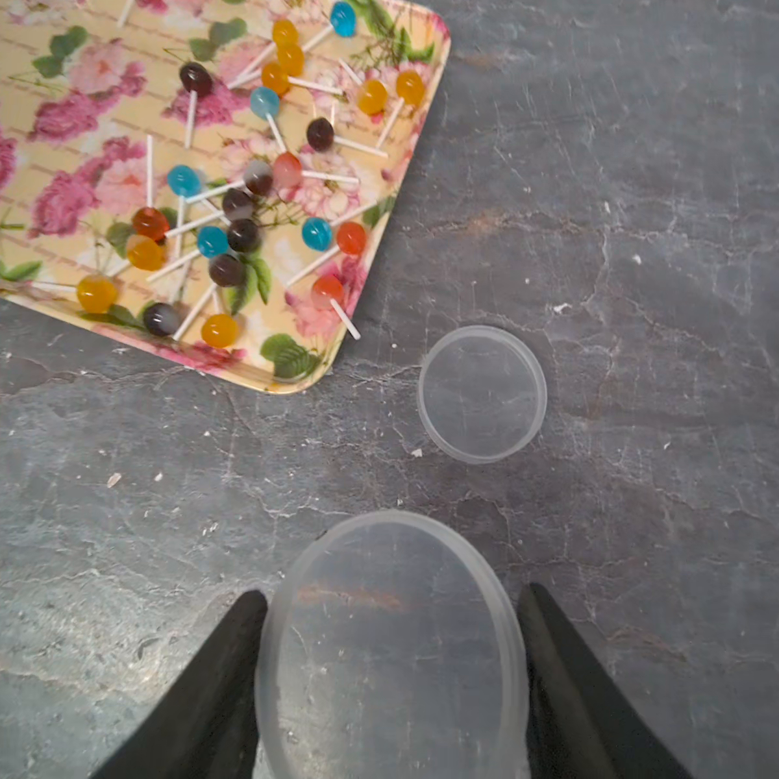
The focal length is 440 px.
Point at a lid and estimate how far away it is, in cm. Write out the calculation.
Location: (480, 382)
Edge pixels: (423, 422), (539, 364)
Size in pixels = sqrt((539 - 423)^2 + (422 - 364)^2) = 130 px
True size ≈ 5.7 cm
Depth = focal length * true size / size in pixels = 440 * 5.7 / 130 = 19.3 cm
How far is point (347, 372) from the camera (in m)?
0.20
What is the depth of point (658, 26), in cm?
25.7
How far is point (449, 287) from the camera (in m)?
0.21
